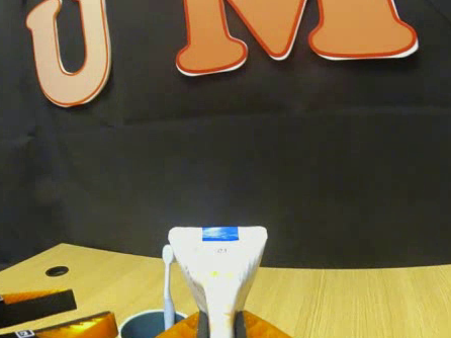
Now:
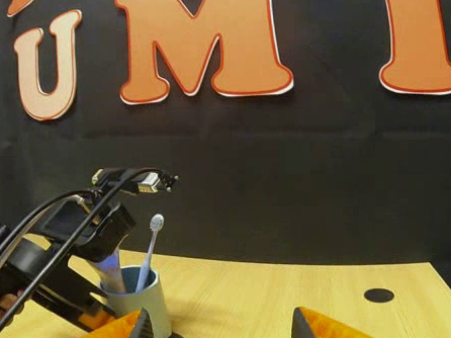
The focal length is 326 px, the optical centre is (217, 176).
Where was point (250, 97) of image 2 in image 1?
[362, 61]
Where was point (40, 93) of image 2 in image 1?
[64, 73]
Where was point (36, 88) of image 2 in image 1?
[58, 67]
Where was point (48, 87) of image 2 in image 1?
[73, 65]
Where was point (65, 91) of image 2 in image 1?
[96, 67]
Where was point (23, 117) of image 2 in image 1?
[44, 105]
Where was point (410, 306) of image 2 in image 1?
out of view
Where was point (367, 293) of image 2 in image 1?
out of view
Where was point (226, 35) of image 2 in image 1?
out of view
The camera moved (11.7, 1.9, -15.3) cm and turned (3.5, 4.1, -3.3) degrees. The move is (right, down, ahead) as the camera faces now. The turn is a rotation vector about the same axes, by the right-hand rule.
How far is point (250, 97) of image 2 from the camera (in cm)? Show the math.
Same point in image 1: (362, 61)
Lens distortion: too large to triangulate
Estimated depth ≈ 54.9 cm
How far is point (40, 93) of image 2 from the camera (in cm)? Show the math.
Same point in image 1: (64, 73)
Lens distortion: too large to triangulate
Estimated depth ≈ 74.3 cm
